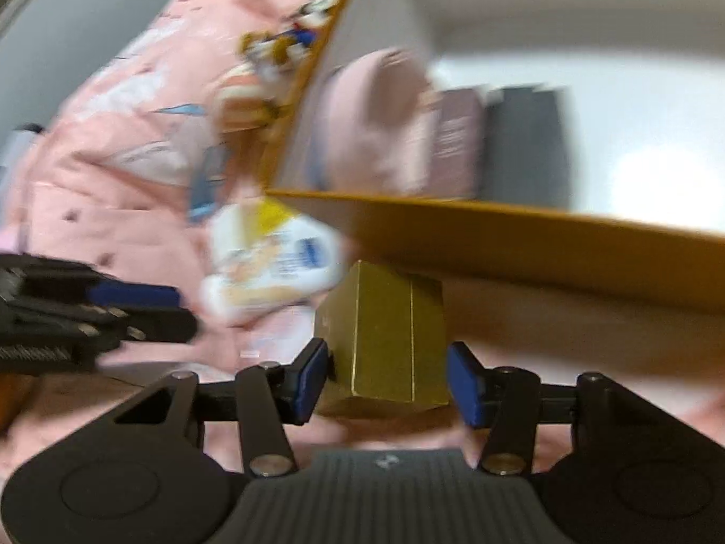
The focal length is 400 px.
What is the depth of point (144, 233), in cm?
26.8
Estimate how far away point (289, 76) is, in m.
0.245
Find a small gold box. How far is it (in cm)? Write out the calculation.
Pixel: (383, 339)
Endpoints: (382, 266), (382, 405)
Size in the image = 405 - 266 = 139 px
Real size ≈ 4.9 cm
Distance from the camera = focal length × real size / size in the image = 400 × 4.9 / 139 = 14.1 cm
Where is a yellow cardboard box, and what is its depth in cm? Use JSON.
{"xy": [581, 239], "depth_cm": 11.5}
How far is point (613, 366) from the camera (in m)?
0.166
